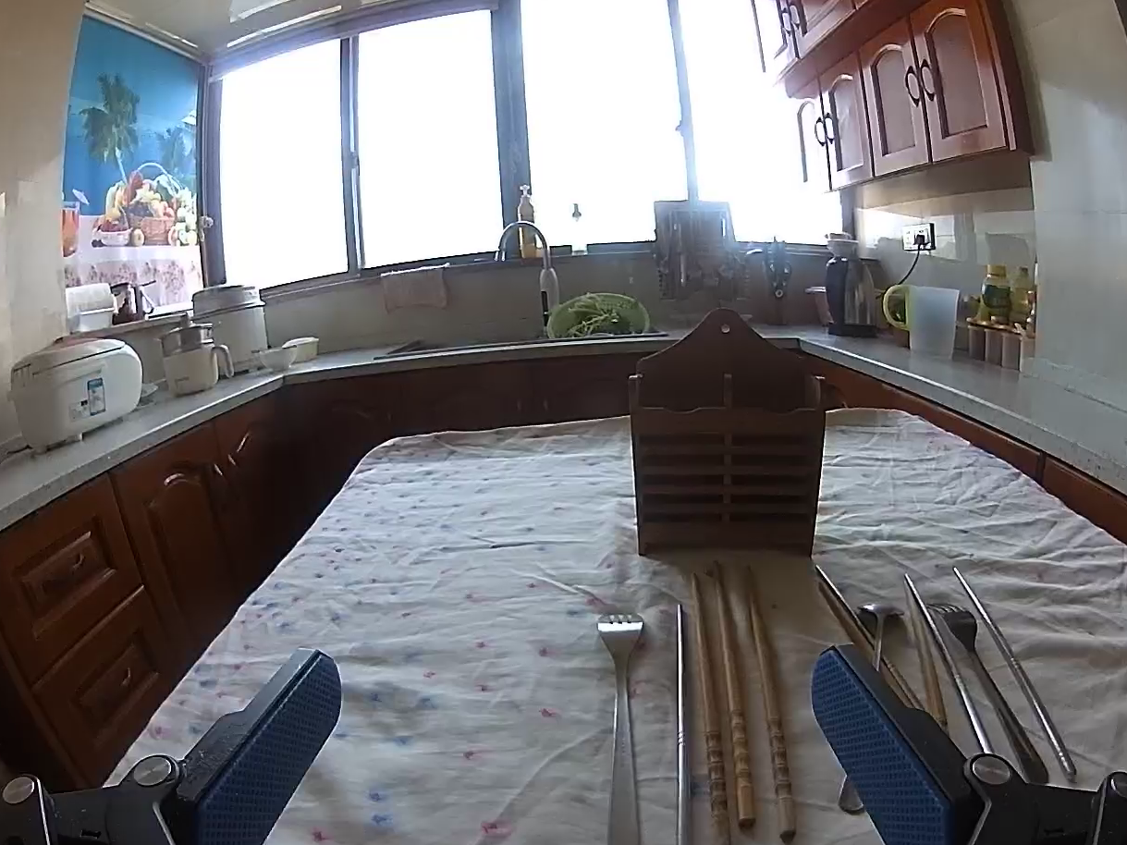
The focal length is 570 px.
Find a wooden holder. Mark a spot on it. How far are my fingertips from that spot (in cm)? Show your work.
Where the fingertips would meet: pixel (570, 635), depth ~ 13.1 cm
Wooden holder: pixel (726, 411), depth ~ 40.0 cm
Ahead = object depth - fingertip depth = 40.0 - 13.1 = 26.9 cm
Right of the fingertips ~ 11.2 cm
Down from the fingertips ~ -8.9 cm
Total distance = sqrt(ahead**2 + right**2 + down**2) = sqrt(26.9**2 + 11.2**2 + (-8.9)**2) = 30.5 cm
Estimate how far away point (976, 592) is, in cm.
33.7
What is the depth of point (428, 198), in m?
1.98
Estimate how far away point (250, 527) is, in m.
1.27
